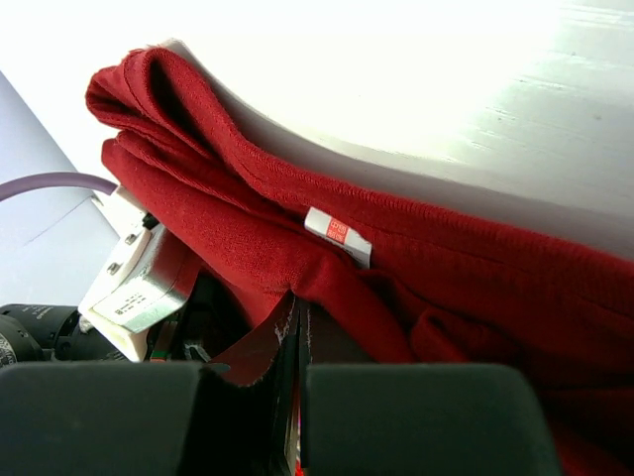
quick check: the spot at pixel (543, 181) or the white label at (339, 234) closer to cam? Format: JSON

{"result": "spot at pixel (543, 181)"}

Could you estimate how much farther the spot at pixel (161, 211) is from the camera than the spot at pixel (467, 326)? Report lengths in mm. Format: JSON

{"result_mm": 61}

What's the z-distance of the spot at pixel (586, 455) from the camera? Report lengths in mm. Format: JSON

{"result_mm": 87}

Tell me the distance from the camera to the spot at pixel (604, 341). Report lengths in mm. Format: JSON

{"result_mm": 78}

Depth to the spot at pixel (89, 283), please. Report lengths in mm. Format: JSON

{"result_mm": 774}

